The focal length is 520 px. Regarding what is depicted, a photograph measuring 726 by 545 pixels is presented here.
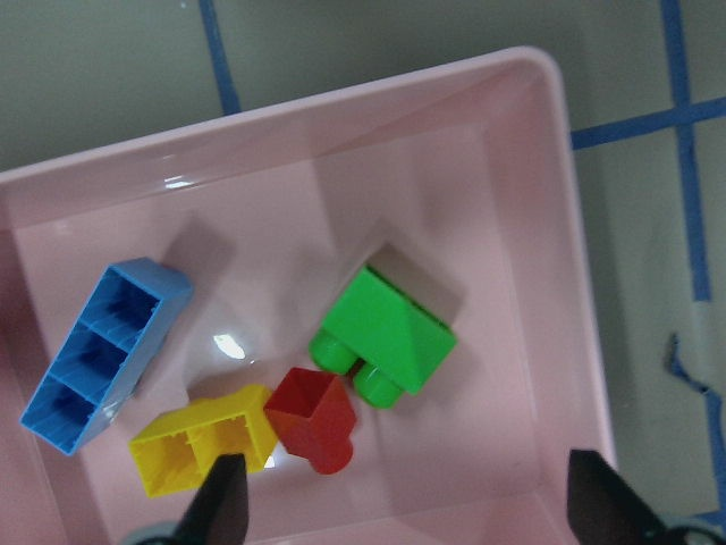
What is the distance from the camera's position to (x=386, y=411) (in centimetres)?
31.3

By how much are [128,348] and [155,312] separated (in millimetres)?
27

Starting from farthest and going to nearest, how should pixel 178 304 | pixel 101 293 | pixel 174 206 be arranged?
pixel 174 206
pixel 178 304
pixel 101 293

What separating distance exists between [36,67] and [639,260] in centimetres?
35.7

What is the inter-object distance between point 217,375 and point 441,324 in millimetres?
136

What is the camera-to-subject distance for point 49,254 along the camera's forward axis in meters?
0.305

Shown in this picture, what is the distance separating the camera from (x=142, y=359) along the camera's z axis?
10.68 inches

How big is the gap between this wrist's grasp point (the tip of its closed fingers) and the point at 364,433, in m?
0.160

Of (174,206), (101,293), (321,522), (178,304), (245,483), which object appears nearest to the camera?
(245,483)

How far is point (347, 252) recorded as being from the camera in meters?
0.300

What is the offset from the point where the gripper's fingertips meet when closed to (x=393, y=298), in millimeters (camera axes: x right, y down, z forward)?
(1, -45, 109)

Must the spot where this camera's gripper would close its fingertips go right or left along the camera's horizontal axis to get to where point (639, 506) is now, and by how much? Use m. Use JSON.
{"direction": "right", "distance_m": 0.048}

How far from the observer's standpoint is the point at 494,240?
0.972 feet

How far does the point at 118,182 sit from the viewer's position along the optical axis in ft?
0.808

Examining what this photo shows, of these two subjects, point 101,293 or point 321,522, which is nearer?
point 101,293

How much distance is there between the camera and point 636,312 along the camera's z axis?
0.302 meters

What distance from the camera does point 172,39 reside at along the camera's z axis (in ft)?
0.946

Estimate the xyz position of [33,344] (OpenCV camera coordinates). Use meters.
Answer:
(-0.202, 0.045, 0.313)

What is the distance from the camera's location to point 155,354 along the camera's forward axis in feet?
1.000

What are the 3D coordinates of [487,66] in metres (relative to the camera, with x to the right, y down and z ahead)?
(0.042, -0.073, 0.189)

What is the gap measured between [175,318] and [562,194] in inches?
8.18

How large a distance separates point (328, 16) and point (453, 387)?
0.724 feet

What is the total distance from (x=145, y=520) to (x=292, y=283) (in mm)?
178

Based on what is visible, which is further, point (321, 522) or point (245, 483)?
point (321, 522)

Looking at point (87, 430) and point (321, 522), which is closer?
point (87, 430)

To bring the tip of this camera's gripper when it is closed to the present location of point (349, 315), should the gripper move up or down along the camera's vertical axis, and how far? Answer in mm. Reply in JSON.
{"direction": "up", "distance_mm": 36}

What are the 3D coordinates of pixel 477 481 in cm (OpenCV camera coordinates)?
(6.4, 12.8, 31.6)
